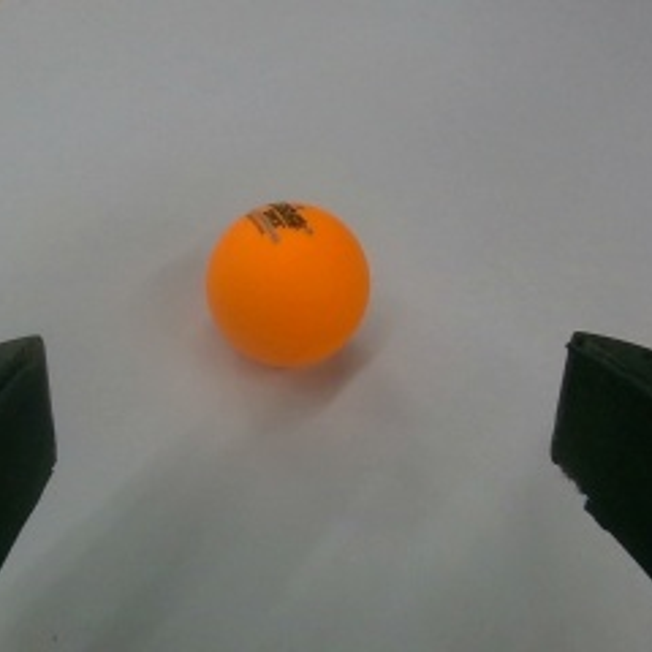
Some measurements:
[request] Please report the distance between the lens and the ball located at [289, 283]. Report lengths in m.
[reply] Approximately 0.130 m.
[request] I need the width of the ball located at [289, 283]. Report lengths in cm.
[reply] Approximately 3.8 cm.
